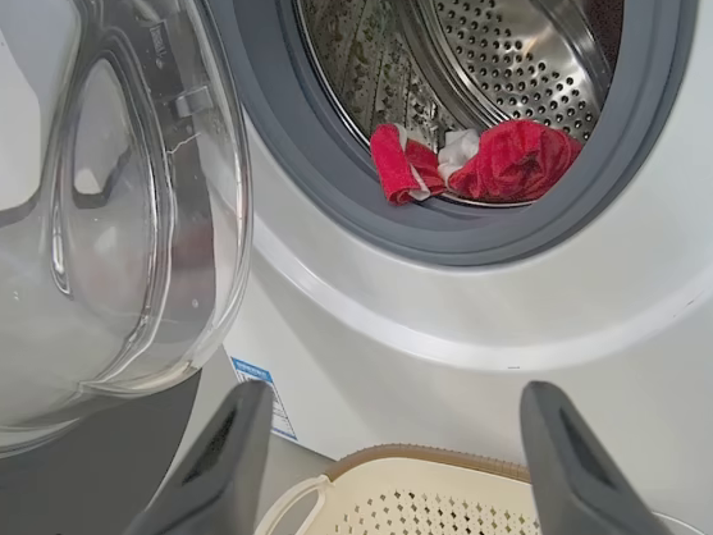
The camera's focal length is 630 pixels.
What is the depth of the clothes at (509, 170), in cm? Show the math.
Actual size: about 7.3 cm
Edge pixels: (484, 202), (545, 126)
Size in the image = sqrt((545 - 484)^2 + (202 - 126)^2) = 97 px
Depth = focal length * actual size / size in the image = 630 * 7.3 / 97 = 47.4 cm
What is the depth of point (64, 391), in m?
0.285
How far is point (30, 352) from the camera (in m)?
0.263
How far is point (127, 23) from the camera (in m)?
0.295
